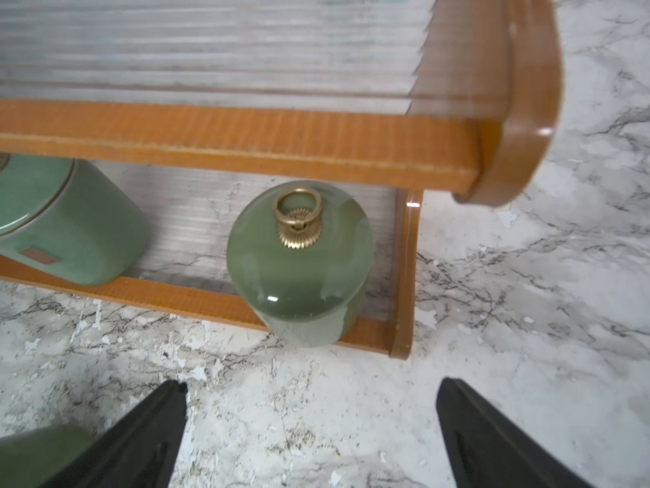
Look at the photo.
Can you see whether point (23, 384) or point (424, 177) is farther from the camera?
Answer:
point (23, 384)
Say the depth of point (46, 103). [m]
Answer:
0.099 m
Point (1, 227) — depth? [m]
Answer:
0.142 m
How far is point (53, 449) to point (1, 227)? [m]
Answer:
0.140 m
Range to point (53, 449)? [m]
Answer:
0.170 m
